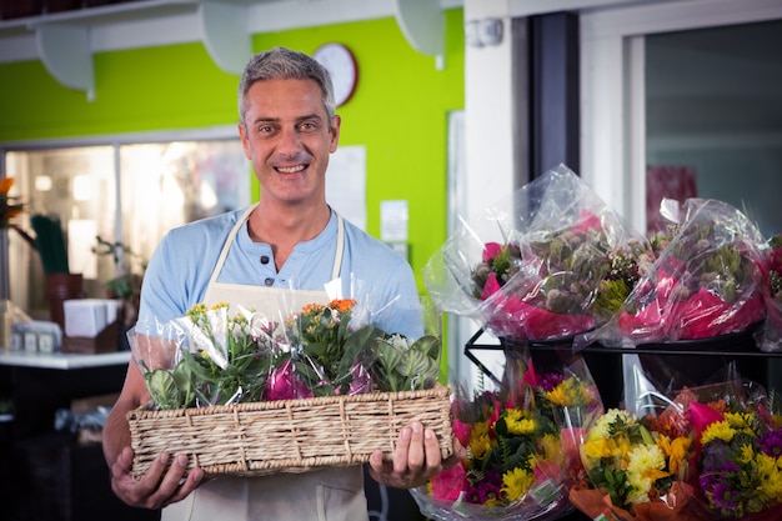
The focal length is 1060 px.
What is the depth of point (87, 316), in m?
4.61
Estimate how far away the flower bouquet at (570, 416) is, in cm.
220.1
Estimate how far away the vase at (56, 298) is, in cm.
478.9
